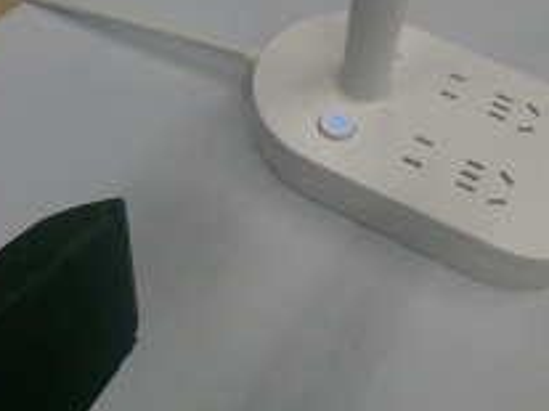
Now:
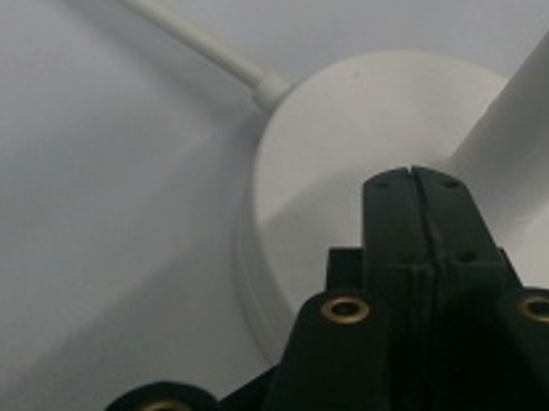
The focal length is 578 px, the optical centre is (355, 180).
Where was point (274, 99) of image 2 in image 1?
[253, 61]
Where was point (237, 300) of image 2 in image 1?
[264, 163]
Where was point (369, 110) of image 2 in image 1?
[303, 51]
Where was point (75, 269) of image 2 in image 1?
[183, 167]
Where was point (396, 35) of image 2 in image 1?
[320, 8]
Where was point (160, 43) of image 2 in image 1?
[187, 51]
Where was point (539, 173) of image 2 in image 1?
[374, 52]
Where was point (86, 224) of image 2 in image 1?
[181, 146]
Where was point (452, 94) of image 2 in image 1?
[346, 31]
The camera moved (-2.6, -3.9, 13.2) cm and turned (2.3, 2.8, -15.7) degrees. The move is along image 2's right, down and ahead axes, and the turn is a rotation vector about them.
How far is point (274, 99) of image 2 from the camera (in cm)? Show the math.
In image 1: (253, 61)
Lens distortion: small
With the camera's turn undone = (253, 61) rotated by (-2.3, -2.8, 15.7) degrees = (258, 57)
Shift in y = 57 - 99 = -42 px
Pixels from centre = 57 - 180 = -123 px
Depth = (focal length * move down - pixels from centre * move ahead) / shift = (578 * (-3.9) - (-123) * 13.2) / (-42) = (-2254.2 - (-1623.6)) / (-42) = -630.6 / (-42) = 15.0 cm
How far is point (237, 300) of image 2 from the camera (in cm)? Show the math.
In image 1: (264, 163)
Lens distortion: small
With the camera's turn undone = (264, 163) rotated by (-2.3, -2.8, 15.7) degrees = (240, 158)
Shift in y = 158 - 300 = -142 px
Pixels from centre = 158 - 180 = -22 px
Depth = (focal length * move down - pixels from centre * move ahead) / shift = (578 * (-3.9) - (-22) * 13.2) / (-142) = (-2254.2 - (-290.4)) / (-142) = -1963.8 / (-142) = 13.8 cm
